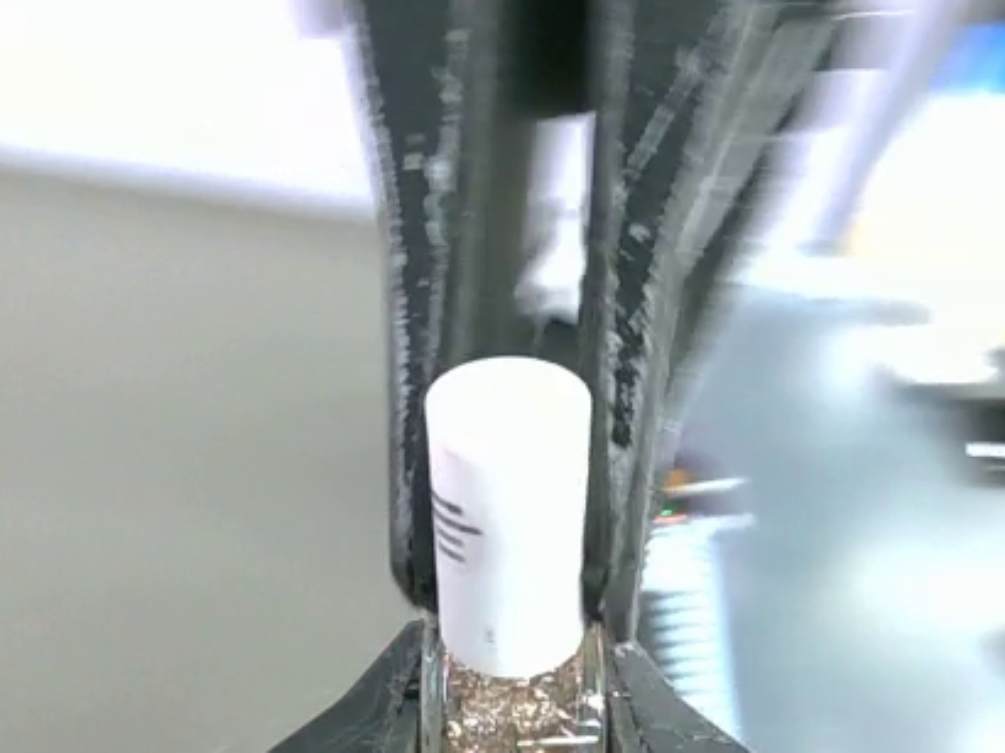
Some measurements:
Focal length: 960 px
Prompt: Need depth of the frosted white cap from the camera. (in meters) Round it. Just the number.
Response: 0.09

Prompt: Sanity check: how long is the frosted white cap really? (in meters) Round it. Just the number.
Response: 0.03

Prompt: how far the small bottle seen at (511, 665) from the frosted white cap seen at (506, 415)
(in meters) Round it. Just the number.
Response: 0.03

